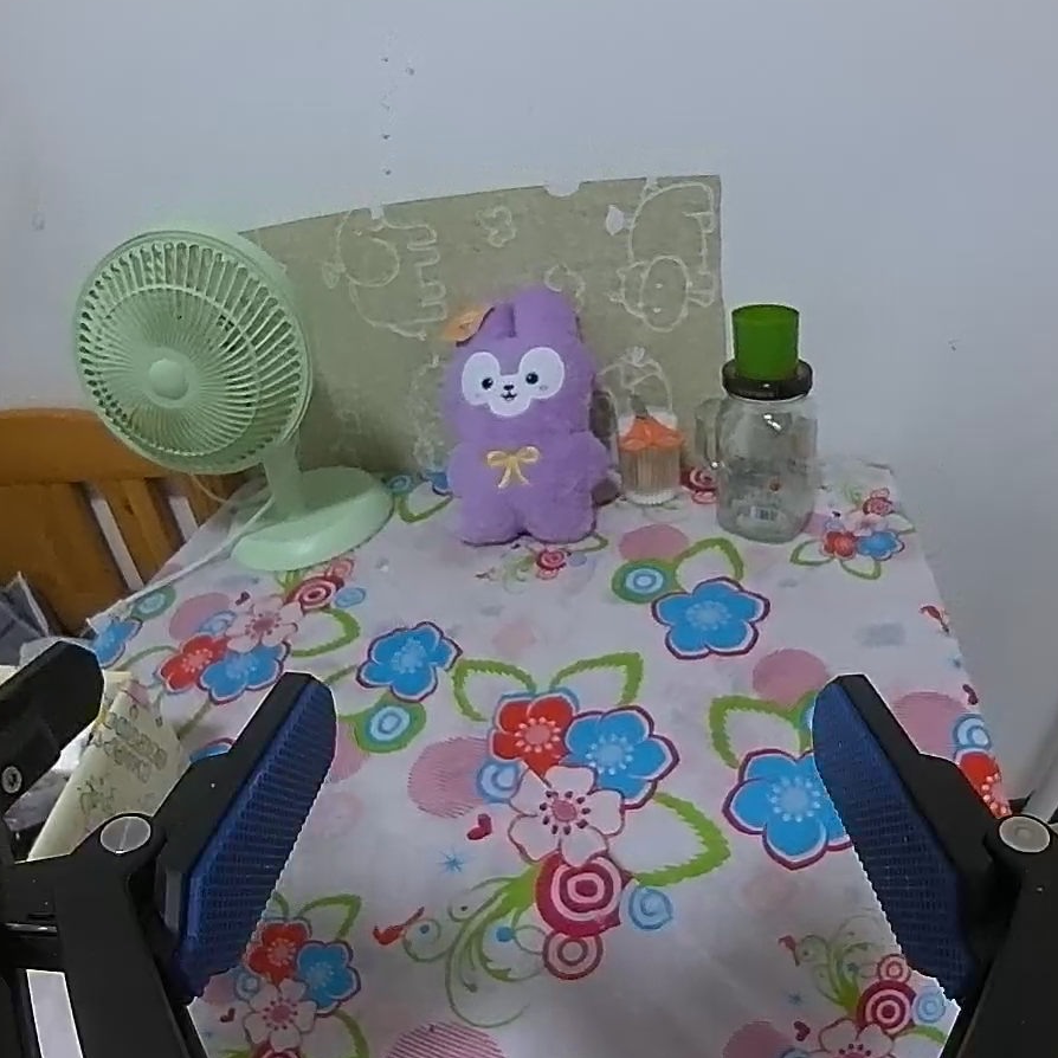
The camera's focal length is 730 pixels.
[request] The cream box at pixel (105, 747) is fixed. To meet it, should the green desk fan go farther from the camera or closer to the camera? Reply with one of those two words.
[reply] closer
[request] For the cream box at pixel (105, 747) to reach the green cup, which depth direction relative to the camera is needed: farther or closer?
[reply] farther
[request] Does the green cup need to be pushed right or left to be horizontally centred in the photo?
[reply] left
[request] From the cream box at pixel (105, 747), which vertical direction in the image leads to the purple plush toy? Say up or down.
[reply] up
